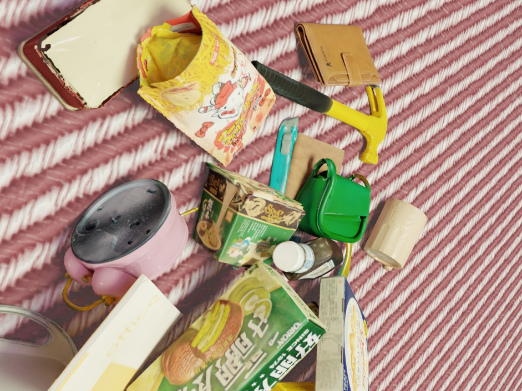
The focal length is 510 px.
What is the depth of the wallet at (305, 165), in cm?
81.1
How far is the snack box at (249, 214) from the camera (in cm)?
67.6
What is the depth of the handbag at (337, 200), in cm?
80.4
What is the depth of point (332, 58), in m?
0.770
